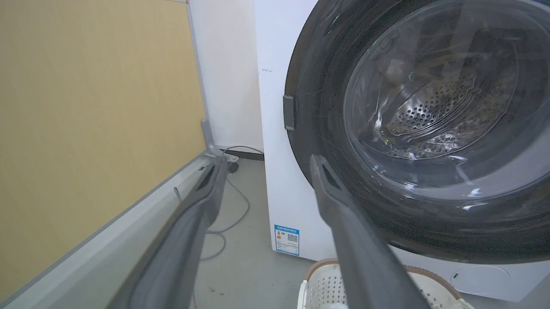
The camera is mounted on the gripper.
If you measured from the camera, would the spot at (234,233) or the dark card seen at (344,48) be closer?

I can't see the dark card here.

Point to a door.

(429,107)

